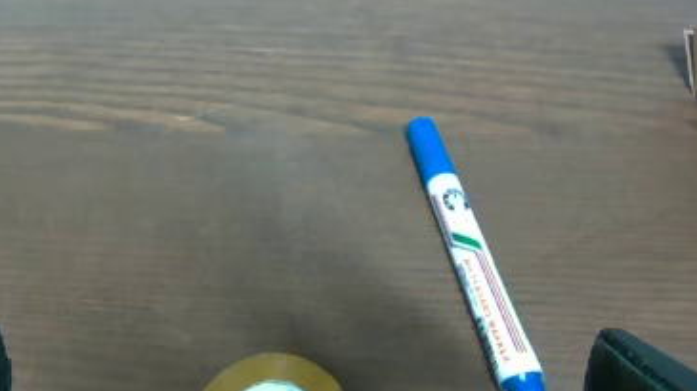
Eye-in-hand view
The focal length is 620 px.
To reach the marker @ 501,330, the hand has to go right.
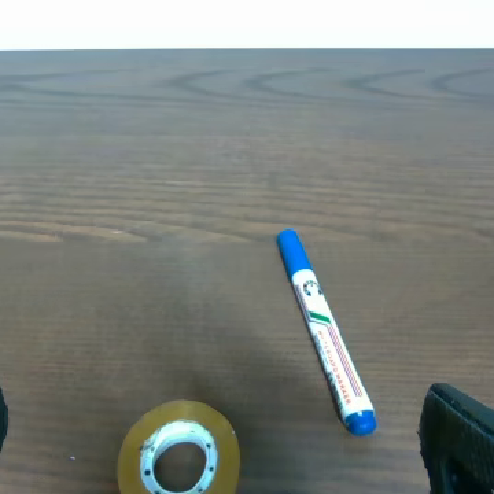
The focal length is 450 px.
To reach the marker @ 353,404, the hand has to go right.
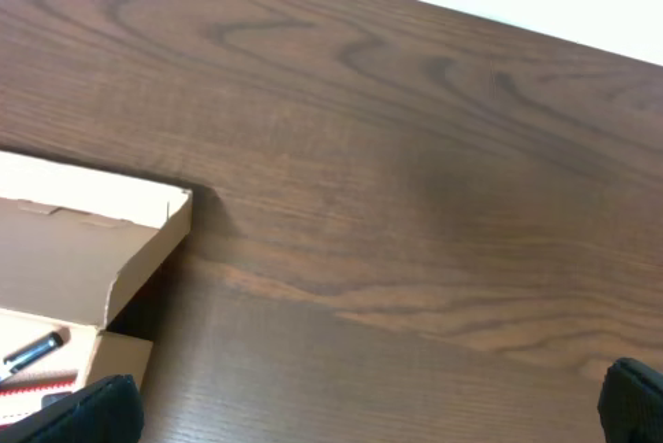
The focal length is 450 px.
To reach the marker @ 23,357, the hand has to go left.
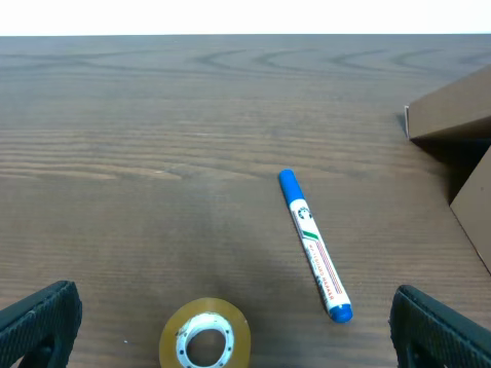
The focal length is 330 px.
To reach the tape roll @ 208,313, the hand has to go left.
